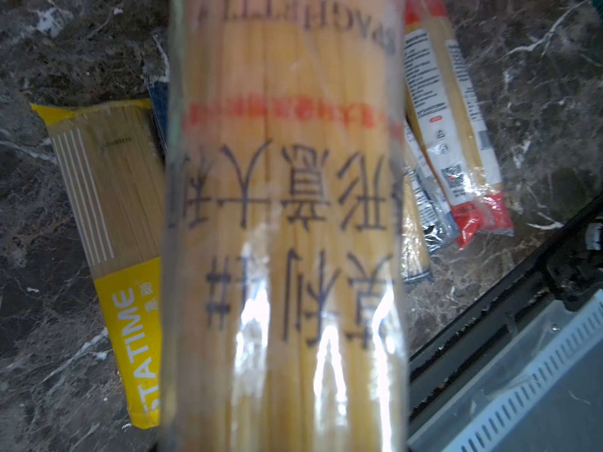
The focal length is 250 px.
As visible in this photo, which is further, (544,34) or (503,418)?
(544,34)

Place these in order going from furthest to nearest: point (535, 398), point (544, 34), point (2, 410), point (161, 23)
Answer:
point (544, 34) → point (535, 398) → point (161, 23) → point (2, 410)

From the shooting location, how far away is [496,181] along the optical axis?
310 mm

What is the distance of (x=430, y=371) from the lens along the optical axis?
0.985 ft

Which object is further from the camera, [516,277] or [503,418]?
[516,277]

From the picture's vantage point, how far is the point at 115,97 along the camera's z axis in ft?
0.755

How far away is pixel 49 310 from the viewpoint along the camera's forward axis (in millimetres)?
203

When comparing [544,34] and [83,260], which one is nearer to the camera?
[83,260]

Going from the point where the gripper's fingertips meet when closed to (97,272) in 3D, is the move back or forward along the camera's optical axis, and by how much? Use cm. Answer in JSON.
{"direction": "forward", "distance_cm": 9.7}

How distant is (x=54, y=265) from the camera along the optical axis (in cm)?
20.6

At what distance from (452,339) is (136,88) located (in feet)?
1.411

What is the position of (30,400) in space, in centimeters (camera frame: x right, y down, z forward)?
(-22.7, 13.7, 19.5)

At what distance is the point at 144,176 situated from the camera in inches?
8.29

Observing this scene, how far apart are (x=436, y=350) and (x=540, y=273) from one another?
0.170 m

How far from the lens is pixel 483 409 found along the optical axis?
0.309 meters

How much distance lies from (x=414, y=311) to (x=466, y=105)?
22.4cm

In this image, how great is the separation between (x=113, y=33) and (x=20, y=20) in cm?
8.1

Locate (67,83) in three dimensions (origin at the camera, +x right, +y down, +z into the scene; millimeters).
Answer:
(-225, -128, 219)

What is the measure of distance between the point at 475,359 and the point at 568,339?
5.12 inches

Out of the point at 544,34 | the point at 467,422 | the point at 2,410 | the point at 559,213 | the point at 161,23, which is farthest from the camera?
the point at 544,34

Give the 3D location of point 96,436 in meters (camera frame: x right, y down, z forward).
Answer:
(-0.177, 0.169, 0.207)

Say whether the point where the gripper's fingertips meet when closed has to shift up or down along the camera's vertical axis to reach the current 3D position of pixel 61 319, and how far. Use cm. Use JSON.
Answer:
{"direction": "down", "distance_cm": 2.9}

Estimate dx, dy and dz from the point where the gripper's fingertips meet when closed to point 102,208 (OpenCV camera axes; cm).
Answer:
(-15.7, -6.2, 10.2)

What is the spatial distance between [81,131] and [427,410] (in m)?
0.425

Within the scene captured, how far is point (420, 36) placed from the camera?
0.295m

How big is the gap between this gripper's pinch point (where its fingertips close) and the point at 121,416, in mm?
219

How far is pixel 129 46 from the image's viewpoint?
9.35 inches
